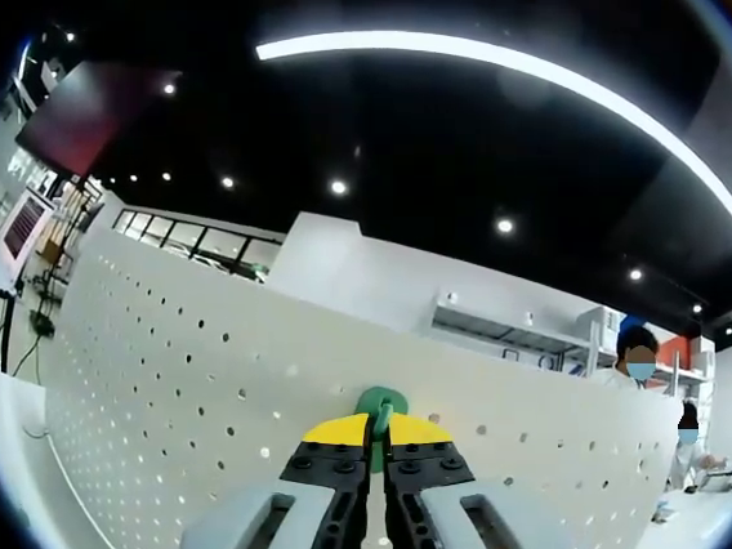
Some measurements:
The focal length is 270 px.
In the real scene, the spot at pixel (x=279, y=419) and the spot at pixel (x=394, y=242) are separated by 294 centimeters, point to point.
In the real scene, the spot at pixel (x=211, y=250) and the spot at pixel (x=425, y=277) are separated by 331 centimeters, point to point.
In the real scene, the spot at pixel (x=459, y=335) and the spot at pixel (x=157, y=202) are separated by 593 centimeters, point to point.
